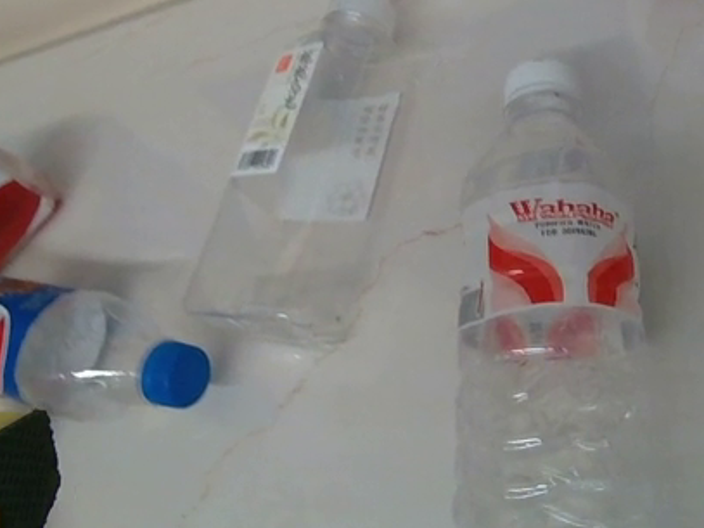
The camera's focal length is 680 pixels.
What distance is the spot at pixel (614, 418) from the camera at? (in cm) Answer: Estimated at 25.4 cm.
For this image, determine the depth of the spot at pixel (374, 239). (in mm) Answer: I'd say 340 mm.
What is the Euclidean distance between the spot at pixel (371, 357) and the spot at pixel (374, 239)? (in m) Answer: Estimated: 0.060 m.
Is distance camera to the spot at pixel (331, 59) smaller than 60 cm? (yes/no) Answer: yes
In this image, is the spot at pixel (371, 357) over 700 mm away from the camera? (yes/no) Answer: no
